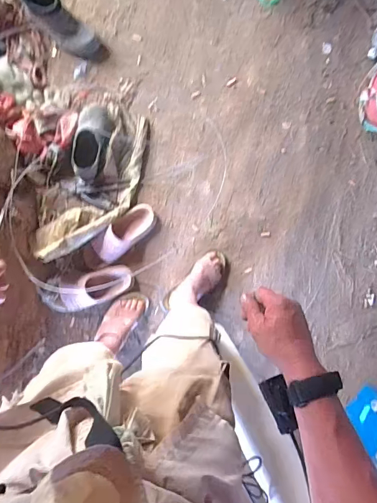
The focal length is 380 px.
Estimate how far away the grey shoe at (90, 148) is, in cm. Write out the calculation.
Opposite edges: (101, 105), (82, 181)
Actual size across the view ≈ 26.1 cm
Apparent size = √((101 − 82)² + (181 − 105)²) = 78 px
Depth = focal length × actual size / apparent size = 380 × 26.1 / 78 = 127.2 cm
